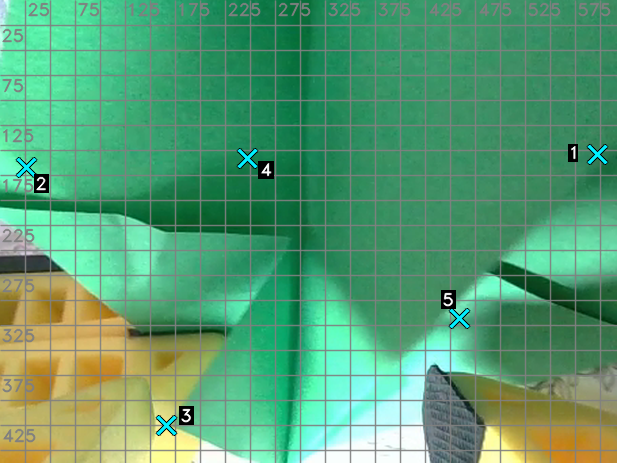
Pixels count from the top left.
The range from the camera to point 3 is 10.7 centimetres.
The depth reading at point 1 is 6.8 centimetres.
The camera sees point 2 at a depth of 7.6 centimetres.
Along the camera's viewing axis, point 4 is 8.5 centimetres out.
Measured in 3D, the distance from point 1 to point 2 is 7.9 centimetres.
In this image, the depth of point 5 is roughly 9.2 centimetres.
